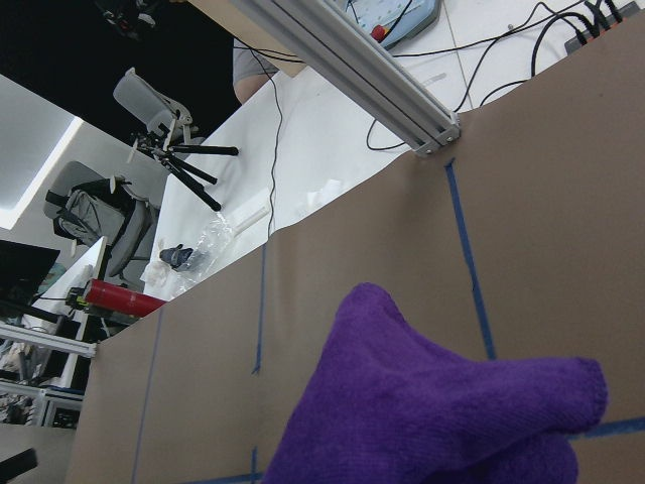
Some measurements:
Input: How far is the point at <515, 37> from where the picture was taken? Round it. Answer in a sentence.
Output: It's 30 inches away.
Input: Give the depth of the point at <511, 207> relative to the camera. Round it. Answer in a sentence.
Output: It's about 21 inches away.
Input: In terms of distance from the camera, by what margin does the point at <317, 228> exceed the point at <598, 286>? Round it. Answer in a sentence.
Output: My estimate is 14 inches.
Input: Let me know the depth of the point at <616, 355>. Round it. Tell me briefly.
Output: Approximately 16 inches.
Input: How far is the point at <517, 186> from me, looking through this camera? Round it. Tell me briefly.
Output: About 21 inches.
Input: Straight-line distance, the point at <511, 207> to the point at <616, 355>? Round it. Tell me briefly.
Output: Close to 7 inches.
Input: At what distance from the camera does the point at <182, 236> appear? Round it. Tell me briefly.
Output: Roughly 57 inches.
